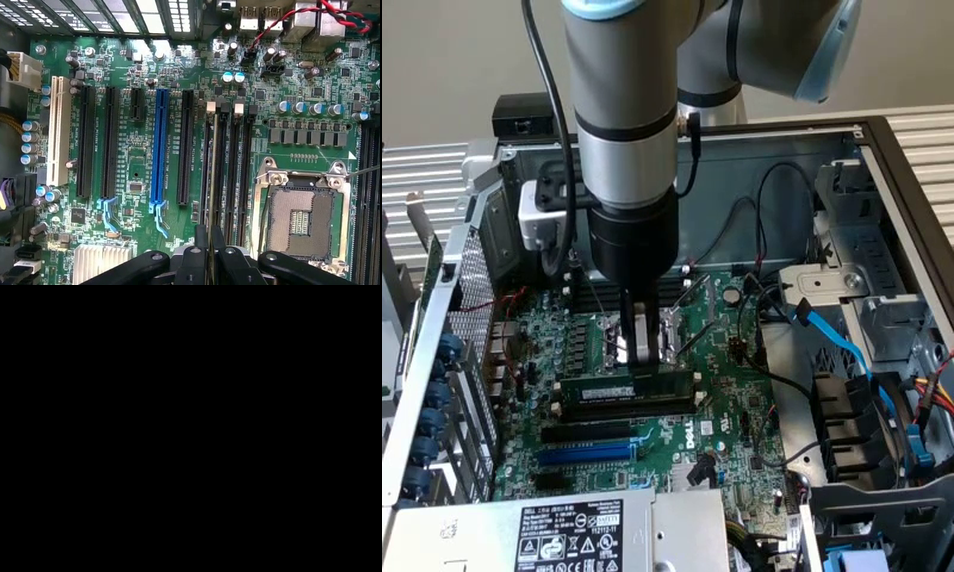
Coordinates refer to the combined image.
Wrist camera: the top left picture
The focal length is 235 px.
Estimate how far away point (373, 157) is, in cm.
18.5
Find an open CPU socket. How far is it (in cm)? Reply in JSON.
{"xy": [300, 219], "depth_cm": 18.8}
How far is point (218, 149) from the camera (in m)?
0.189
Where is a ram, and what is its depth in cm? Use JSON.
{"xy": [208, 172], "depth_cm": 19.0}
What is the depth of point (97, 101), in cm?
19.4
